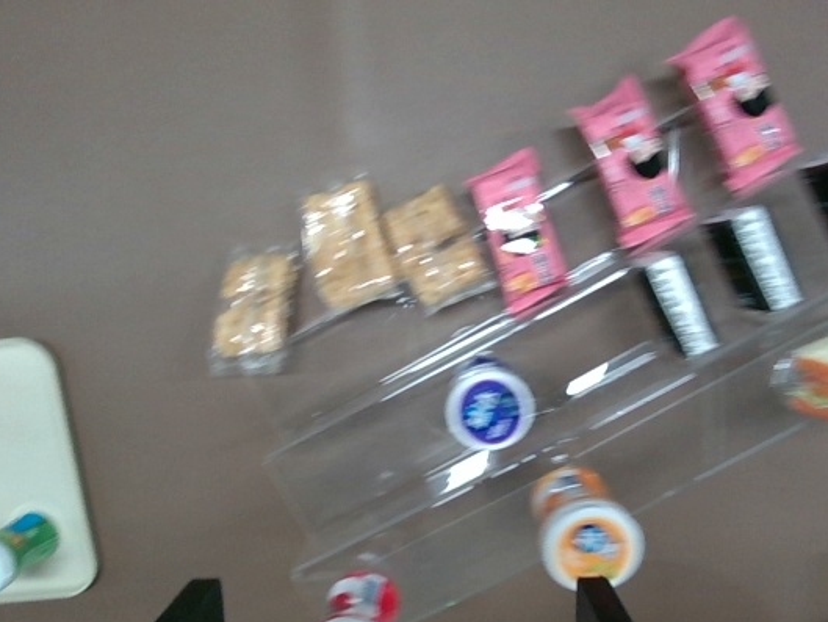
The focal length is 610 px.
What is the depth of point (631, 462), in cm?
58.7
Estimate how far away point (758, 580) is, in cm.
60.2
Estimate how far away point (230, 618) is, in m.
0.624
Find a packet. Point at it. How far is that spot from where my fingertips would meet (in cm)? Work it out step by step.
Where the fingertips would meet: pixel (405, 584), depth ≈ 15.5 cm
Packet: pixel (619, 129), depth ≈ 47.9 cm
Forward = object depth - fingertip depth = 47.9 - 15.5 = 32.4 cm
Right of the fingertips ≈ 15.0 cm
Down from the fingertips ≈ -25.1 cm
Distance = √(forward² + right² + down²) = √(32.4² + 15.0² + (-25.1)²) = 43.6 cm
